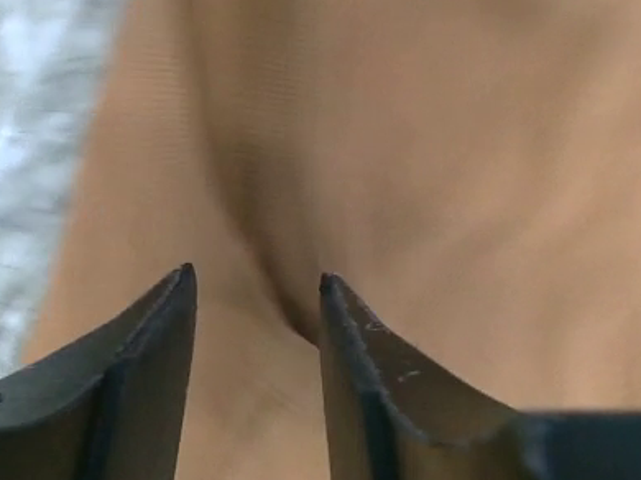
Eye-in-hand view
Question: Depth of the tan fabric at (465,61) from the viewer, in centimeters?
Answer: 19.4 cm

Question: Align with the tan fabric: left or right?
Answer: Right

